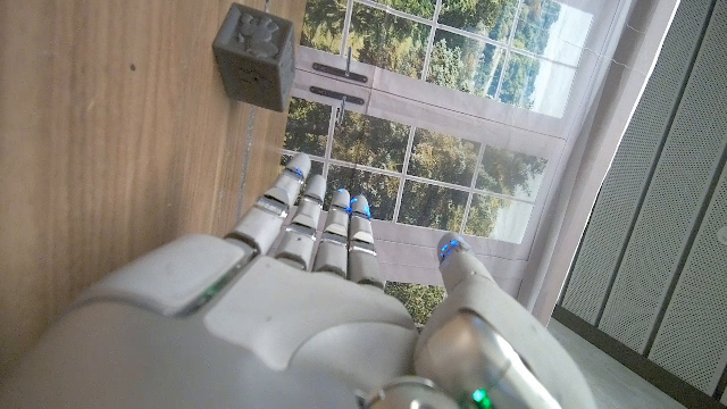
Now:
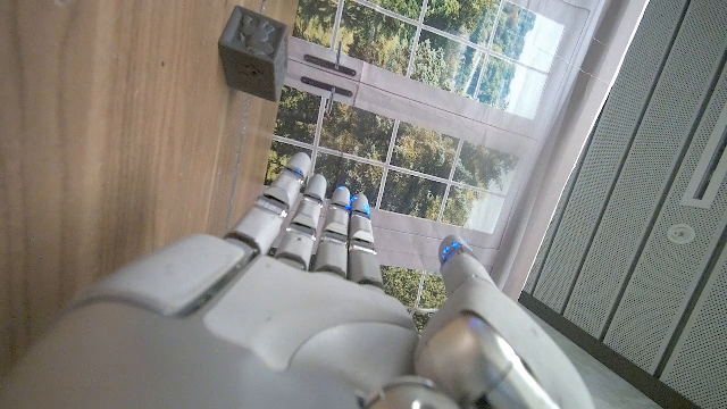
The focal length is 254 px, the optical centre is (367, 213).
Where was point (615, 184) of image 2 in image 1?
[649, 183]
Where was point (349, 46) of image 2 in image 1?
[359, 51]
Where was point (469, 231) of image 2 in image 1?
[495, 241]
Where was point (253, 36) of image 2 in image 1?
[254, 37]
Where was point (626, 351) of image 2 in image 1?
[677, 368]
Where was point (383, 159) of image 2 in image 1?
[399, 169]
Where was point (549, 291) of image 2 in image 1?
[582, 302]
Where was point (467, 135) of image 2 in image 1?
[489, 139]
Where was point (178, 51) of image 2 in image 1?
[156, 52]
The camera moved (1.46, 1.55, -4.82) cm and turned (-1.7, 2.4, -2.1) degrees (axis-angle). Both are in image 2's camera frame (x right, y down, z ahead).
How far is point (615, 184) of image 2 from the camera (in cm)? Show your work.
Match in image 1: (649, 183)
Lens distortion: small
Corrected for the turn = (649, 183) rotated by (1.7, -2.4, 2.1) degrees = (628, 187)
Shift in x = 628 - 615 = 13 px
Pixels from centre = 628 - 367 = 261 px
Depth = (focal length * move right - pixels from centre * move ahead) / shift = (254 * 1.46 - 261 * (-4.82)) / 13 = (370.84 - (-1258.02)) / 13 = 1628.86 / 13 = 125.3 cm
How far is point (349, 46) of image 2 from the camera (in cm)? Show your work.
Match in image 1: (359, 51)
Lens distortion: small, but non-square pixels can throw off triangulation
Depth by eye: about 61.8 cm
